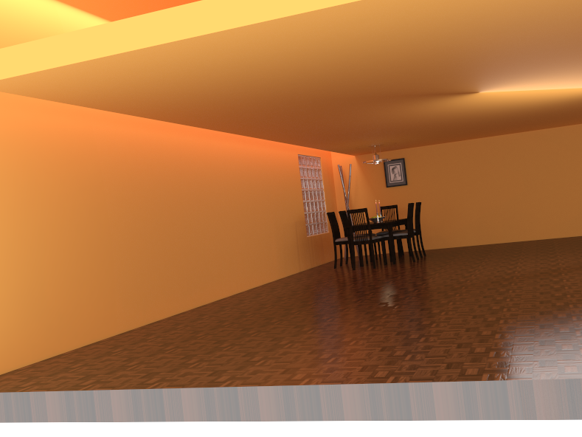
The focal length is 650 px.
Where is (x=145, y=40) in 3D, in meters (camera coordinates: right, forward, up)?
(-0.73, 3.30, 0.89)

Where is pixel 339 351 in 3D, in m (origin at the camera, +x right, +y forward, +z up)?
(0.28, 3.73, -0.75)

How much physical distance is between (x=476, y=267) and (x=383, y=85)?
10.0 ft

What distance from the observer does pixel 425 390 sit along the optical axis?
9.39 feet

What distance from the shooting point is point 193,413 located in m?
3.29

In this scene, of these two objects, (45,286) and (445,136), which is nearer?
(45,286)

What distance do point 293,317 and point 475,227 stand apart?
613 centimetres

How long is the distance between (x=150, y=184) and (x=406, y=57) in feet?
9.43

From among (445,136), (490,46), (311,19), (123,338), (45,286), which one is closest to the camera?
(311,19)

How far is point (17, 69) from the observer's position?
11.8 feet

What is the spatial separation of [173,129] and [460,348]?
404 cm

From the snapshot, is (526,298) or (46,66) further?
(526,298)

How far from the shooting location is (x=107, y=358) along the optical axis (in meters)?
4.38

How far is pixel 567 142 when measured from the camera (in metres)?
9.93

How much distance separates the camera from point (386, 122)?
723 centimetres

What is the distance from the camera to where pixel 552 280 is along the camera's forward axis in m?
5.53

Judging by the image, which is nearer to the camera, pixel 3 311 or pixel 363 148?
pixel 3 311

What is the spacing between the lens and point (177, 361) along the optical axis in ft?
13.1

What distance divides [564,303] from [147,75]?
3079mm

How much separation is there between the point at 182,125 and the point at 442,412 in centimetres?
460

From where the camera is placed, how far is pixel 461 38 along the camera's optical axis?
12.3 feet

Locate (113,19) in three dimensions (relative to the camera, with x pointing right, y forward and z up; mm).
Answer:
(-1557, 5767, 1744)

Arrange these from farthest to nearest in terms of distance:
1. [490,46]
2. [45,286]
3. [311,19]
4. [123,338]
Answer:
[123,338] > [45,286] > [490,46] > [311,19]
